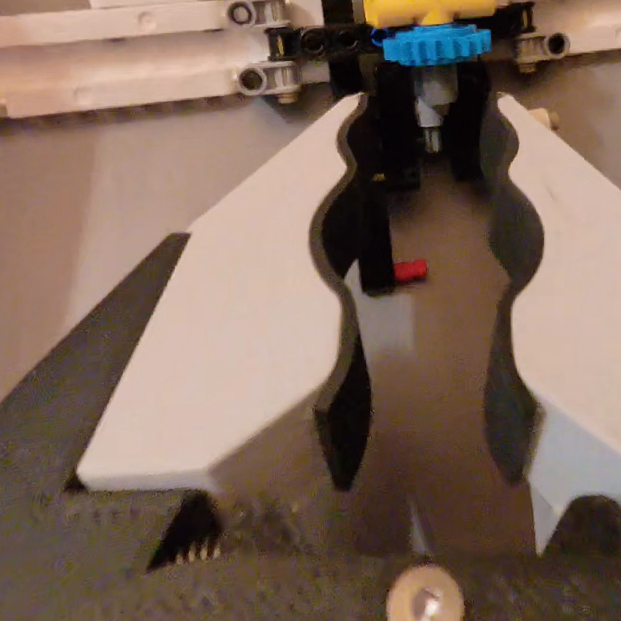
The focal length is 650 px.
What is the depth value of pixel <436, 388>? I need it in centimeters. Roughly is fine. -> 16 cm
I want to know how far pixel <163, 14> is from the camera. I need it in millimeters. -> 162 mm
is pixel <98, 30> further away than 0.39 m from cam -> no
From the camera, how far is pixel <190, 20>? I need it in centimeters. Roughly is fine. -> 16 cm
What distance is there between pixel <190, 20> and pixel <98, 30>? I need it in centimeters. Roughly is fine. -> 2 cm
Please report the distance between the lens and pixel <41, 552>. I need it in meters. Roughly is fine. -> 0.07 m
